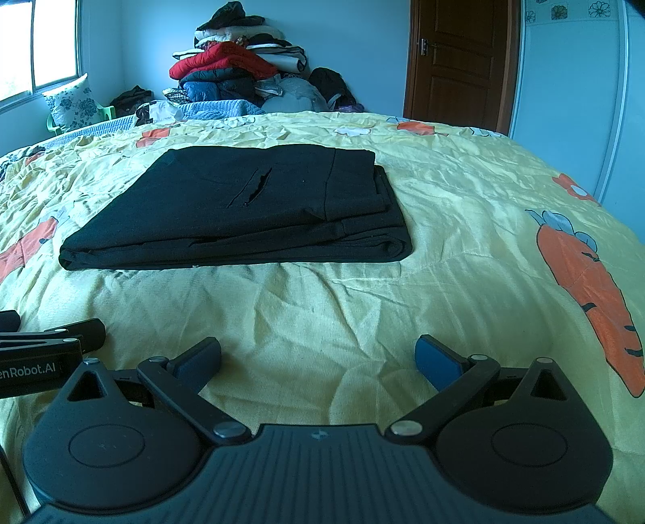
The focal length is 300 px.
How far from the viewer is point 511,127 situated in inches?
45.13

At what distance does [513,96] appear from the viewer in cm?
105.7

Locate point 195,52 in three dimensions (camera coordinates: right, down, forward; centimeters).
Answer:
(-91.4, -159.9, 167.2)

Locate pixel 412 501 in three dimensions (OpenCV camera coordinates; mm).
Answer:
(15, 37, 37)

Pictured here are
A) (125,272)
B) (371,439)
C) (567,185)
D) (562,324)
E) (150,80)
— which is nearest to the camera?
(371,439)

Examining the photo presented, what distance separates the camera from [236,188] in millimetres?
250

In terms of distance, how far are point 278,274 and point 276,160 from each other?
15.1 centimetres

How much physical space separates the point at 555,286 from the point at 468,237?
85mm

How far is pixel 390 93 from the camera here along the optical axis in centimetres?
217.4

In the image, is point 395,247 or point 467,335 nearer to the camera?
point 467,335

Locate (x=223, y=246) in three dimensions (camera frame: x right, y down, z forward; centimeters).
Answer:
(-6.4, -1.6, 19.5)

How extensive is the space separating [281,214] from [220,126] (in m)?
0.504

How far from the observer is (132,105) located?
2.130 meters

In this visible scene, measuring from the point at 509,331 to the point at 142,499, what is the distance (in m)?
0.187

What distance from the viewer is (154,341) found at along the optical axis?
0.150m

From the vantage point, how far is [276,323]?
0.164 metres

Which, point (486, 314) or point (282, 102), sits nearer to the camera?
point (486, 314)

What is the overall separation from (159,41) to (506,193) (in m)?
3.138

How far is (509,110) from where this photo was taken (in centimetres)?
111.4

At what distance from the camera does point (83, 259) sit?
19.2 cm

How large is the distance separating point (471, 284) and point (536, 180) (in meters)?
0.317

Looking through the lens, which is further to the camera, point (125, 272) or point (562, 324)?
point (125, 272)

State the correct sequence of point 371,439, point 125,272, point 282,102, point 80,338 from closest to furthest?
point 371,439 → point 80,338 → point 125,272 → point 282,102
